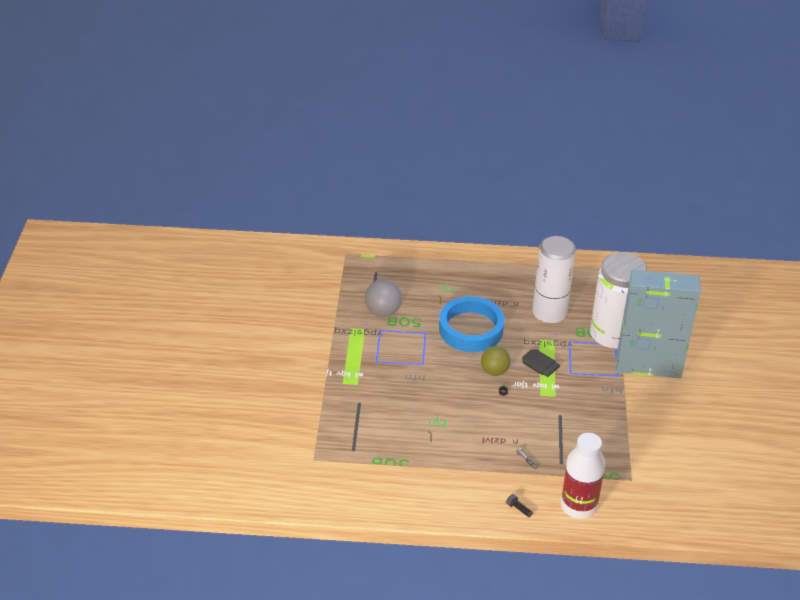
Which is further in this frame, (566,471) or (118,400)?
(118,400)

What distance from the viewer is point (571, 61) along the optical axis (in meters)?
4.17

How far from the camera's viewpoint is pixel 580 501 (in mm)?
1684

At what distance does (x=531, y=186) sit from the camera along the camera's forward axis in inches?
144.87

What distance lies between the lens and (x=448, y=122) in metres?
3.91

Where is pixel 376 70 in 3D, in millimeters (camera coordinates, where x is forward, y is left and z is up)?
(4114, 74, 719)

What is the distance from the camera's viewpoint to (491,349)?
6.165ft

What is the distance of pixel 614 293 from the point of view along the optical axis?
1.87 meters

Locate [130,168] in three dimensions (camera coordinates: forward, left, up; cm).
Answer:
(371.4, 76.2, 37.2)

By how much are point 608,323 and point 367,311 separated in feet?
1.19

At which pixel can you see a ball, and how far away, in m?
(495, 361), 1.869 m

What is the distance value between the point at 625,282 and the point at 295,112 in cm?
224.1

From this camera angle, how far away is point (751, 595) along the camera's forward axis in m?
2.67

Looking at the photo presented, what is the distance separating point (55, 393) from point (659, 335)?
0.86 meters

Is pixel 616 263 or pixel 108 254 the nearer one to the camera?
pixel 616 263

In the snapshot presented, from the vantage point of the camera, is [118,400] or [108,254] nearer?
[118,400]

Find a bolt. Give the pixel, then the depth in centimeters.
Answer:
(518, 505), 170.8 centimeters

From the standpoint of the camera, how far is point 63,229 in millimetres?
2132

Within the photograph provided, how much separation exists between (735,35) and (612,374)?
8.893ft
